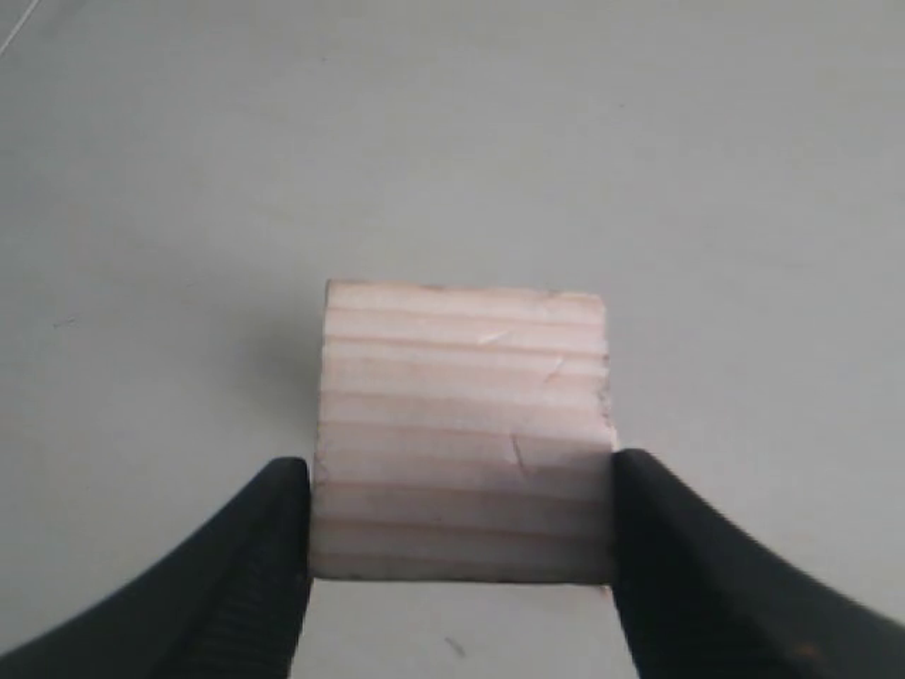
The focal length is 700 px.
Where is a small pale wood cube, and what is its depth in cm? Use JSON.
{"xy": [467, 437], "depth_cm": 10.8}
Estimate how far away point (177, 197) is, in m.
0.547
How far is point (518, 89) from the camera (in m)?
0.496
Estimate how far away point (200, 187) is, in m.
0.543
